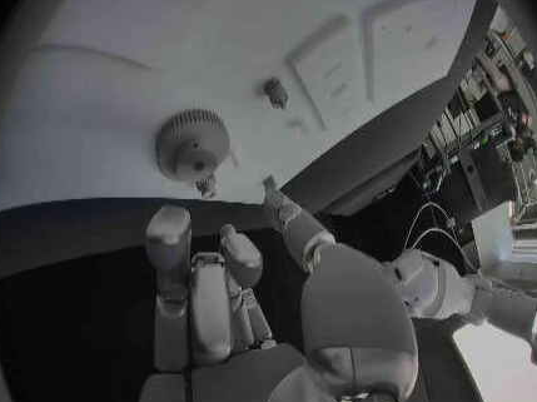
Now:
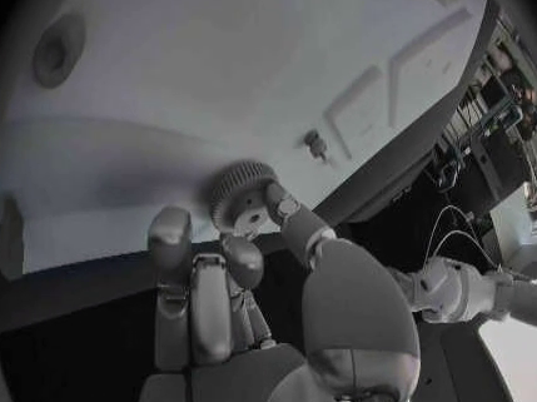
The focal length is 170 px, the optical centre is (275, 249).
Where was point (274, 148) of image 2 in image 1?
[228, 92]
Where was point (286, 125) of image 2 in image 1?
[239, 66]
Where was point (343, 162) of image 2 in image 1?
[315, 130]
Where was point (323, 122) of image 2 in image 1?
[285, 69]
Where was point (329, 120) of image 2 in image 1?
[292, 68]
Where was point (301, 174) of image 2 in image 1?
[264, 134]
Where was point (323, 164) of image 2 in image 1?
[289, 125]
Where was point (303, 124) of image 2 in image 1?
[260, 69]
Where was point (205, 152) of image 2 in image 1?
[150, 87]
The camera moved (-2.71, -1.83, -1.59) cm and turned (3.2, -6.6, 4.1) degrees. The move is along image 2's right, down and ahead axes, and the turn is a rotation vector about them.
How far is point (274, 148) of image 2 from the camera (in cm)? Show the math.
Match in image 1: (228, 92)
Lens distortion: too large to triangulate
Estimated depth ≈ 12.2 cm
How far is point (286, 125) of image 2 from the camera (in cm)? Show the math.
Match in image 1: (239, 66)
Lens distortion: too large to triangulate
Estimated depth ≈ 10.6 cm
